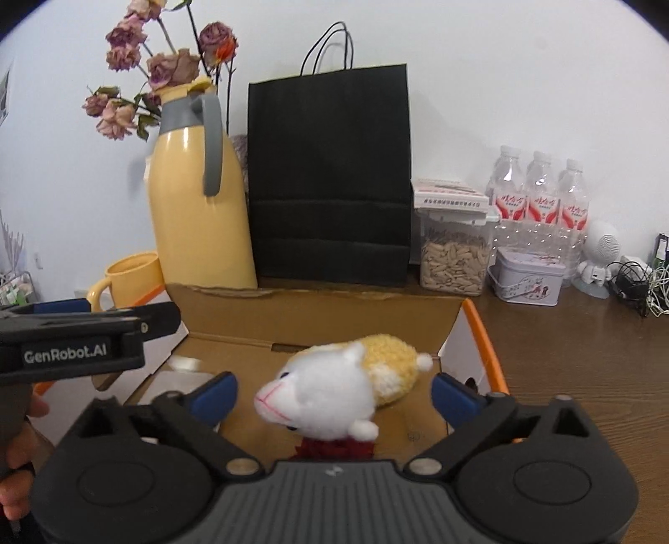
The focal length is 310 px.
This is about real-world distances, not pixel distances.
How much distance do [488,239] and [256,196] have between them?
357 mm

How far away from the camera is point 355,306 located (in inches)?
11.42

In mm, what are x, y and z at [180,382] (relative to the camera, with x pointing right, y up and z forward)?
(-124, -64, 221)

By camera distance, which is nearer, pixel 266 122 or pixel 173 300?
pixel 173 300

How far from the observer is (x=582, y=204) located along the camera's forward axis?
379 mm

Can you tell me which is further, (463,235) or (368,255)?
(368,255)

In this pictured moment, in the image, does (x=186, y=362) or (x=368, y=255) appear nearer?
(x=186, y=362)

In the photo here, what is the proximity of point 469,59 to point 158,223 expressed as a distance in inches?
21.82

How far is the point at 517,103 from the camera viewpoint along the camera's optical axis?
1.247ft

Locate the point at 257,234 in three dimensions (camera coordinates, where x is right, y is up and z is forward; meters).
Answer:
(-0.128, 0.110, 0.494)

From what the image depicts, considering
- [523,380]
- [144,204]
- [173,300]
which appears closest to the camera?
[523,380]

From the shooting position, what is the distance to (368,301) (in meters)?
0.285

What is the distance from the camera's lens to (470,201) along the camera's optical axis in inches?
13.73

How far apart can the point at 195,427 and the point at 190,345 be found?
0.967 ft

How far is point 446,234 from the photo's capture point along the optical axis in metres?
0.399

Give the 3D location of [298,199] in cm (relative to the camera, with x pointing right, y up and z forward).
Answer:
(-5.7, 15.6, 45.6)

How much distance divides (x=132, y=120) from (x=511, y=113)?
63.9cm

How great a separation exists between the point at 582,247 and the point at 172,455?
0.608m

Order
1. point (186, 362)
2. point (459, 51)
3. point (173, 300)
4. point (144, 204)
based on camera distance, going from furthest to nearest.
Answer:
point (144, 204) → point (459, 51) → point (173, 300) → point (186, 362)

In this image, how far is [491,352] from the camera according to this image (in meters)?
0.191

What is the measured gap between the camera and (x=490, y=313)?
0.382 m

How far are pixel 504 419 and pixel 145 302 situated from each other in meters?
0.333

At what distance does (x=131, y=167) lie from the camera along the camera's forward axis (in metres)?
0.626
